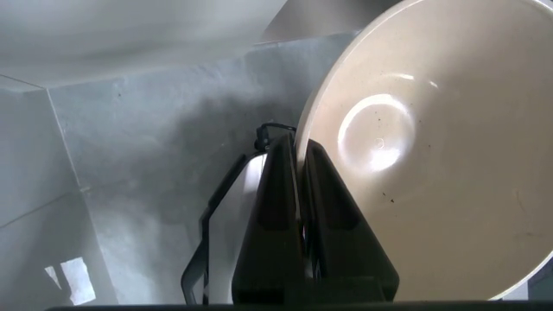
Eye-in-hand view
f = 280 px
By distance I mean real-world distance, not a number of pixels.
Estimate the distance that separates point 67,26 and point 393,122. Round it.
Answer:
Straight line: 26 cm.
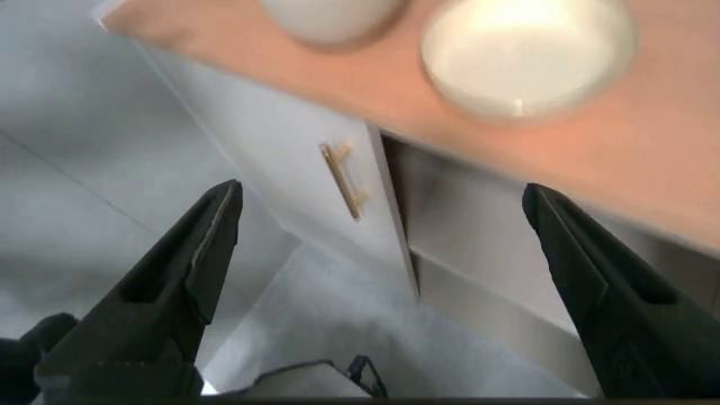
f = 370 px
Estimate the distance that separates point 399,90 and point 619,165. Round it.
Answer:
Straight line: 17 cm.
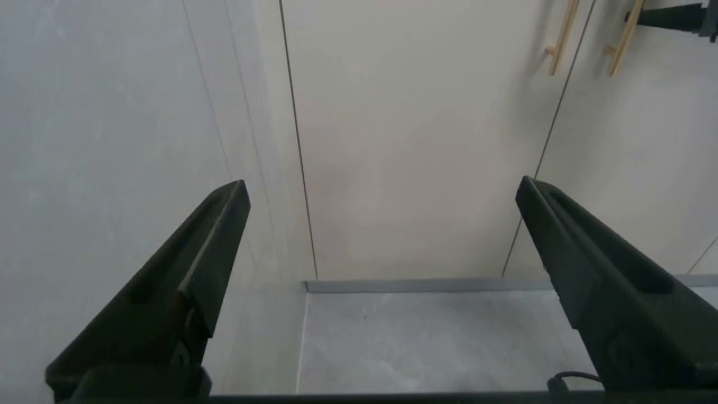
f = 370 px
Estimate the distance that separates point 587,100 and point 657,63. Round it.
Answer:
Straight line: 9 cm.
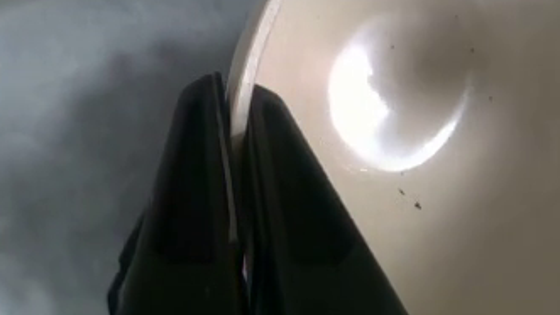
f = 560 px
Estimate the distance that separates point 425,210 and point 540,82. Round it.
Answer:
Straight line: 5 cm.
